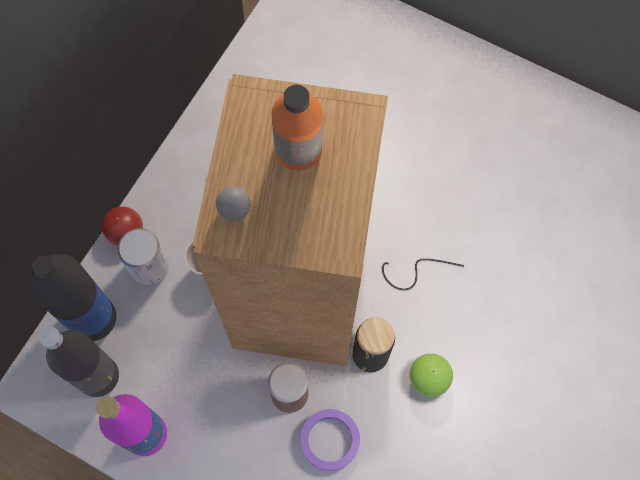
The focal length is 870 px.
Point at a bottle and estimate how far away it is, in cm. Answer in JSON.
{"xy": [297, 128], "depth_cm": 100.8}
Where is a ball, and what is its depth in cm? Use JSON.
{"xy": [233, 204], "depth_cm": 104.4}
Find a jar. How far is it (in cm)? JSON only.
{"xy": [373, 344], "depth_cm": 141.9}
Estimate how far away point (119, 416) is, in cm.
126.3
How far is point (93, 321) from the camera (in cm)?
148.1
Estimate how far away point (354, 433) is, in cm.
149.8
